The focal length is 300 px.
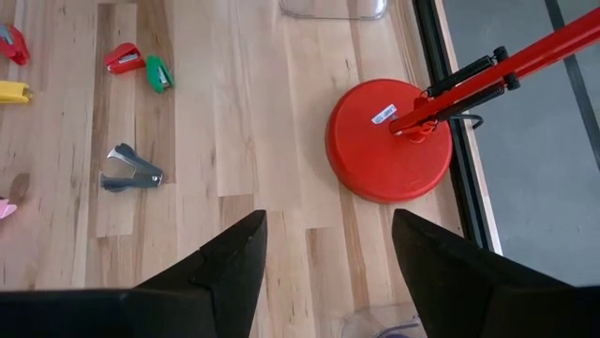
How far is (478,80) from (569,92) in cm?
175.7

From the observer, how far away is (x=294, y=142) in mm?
355

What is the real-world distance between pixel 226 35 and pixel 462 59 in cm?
145.1

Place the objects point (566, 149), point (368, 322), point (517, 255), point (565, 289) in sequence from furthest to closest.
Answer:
1. point (566, 149)
2. point (517, 255)
3. point (368, 322)
4. point (565, 289)

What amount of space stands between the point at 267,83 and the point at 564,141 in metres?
1.652

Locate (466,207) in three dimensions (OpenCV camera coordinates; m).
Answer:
(0.186, 0.044, 0.348)

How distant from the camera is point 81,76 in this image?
34.2 cm

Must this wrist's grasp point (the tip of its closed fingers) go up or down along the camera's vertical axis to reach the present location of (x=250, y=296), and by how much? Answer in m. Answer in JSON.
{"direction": "down", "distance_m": 0.017}

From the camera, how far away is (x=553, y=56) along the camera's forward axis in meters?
0.198

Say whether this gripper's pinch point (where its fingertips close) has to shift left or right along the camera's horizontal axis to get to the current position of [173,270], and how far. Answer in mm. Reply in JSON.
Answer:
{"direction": "left", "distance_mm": 39}

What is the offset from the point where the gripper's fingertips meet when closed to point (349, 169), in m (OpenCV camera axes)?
(0.037, -0.018, 0.220)

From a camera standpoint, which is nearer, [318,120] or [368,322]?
[368,322]

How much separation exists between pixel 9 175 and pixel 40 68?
124mm

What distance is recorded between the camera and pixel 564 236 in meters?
1.297

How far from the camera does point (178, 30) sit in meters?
0.370

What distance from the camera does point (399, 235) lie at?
0.100m

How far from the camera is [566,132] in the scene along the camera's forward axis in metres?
1.432

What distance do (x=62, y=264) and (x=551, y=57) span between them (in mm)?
449

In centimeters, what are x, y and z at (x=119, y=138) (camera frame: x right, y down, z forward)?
(-20.5, -3.4, 33.2)

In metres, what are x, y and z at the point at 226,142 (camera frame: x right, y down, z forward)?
(-0.090, -0.031, 0.345)

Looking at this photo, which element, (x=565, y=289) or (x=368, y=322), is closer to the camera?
(x=565, y=289)

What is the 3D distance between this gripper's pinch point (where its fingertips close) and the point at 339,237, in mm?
235

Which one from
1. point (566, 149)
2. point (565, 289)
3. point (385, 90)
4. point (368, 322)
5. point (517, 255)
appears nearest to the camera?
point (565, 289)

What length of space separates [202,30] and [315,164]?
218 mm

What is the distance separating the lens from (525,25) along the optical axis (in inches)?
62.21

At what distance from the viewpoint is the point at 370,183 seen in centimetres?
32.8

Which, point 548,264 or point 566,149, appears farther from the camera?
point 566,149
